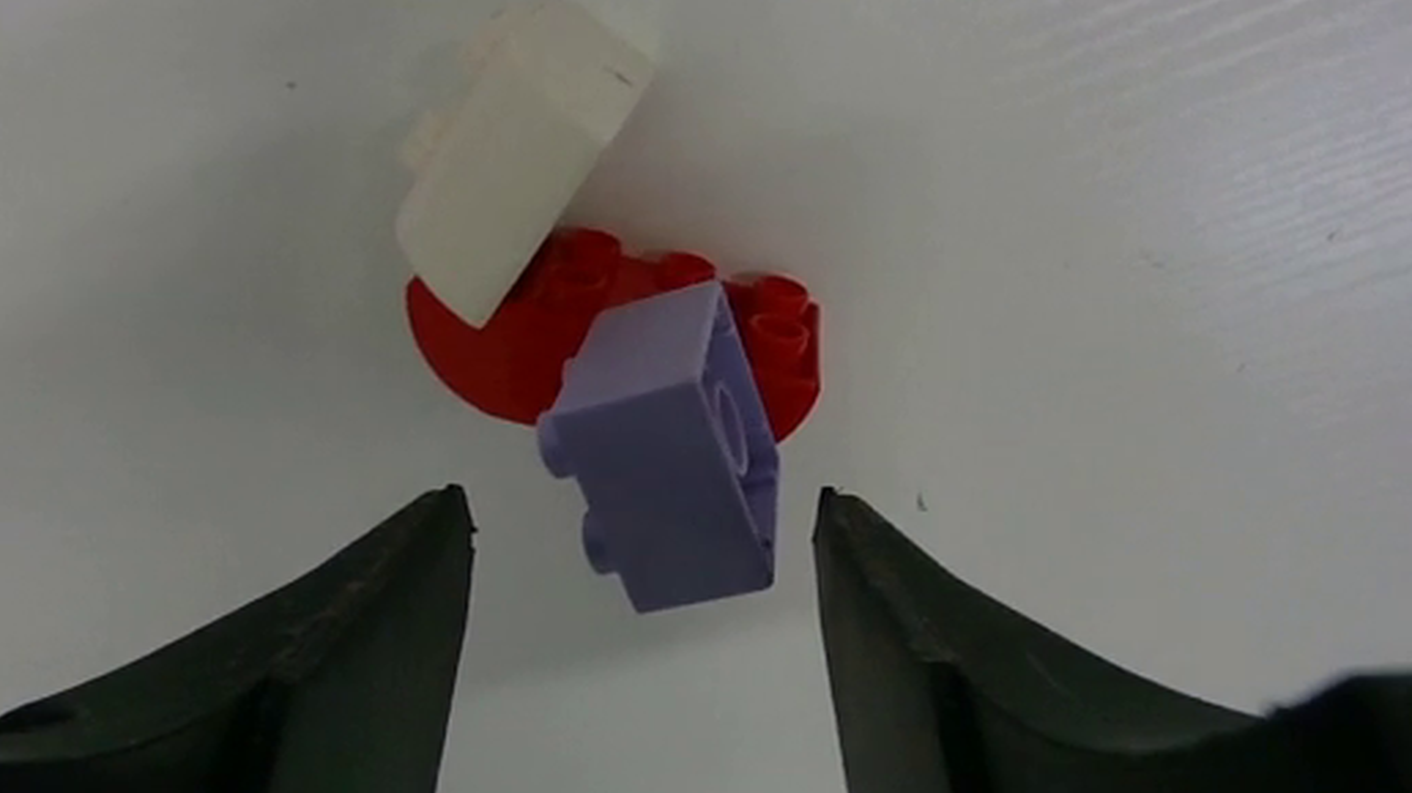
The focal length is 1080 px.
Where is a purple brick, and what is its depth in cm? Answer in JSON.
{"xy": [660, 427], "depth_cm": 12.7}
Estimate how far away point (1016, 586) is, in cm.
20.6
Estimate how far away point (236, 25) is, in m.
0.174
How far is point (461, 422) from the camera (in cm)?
20.3
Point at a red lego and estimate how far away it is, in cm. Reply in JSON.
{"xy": [502, 367], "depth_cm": 16.0}
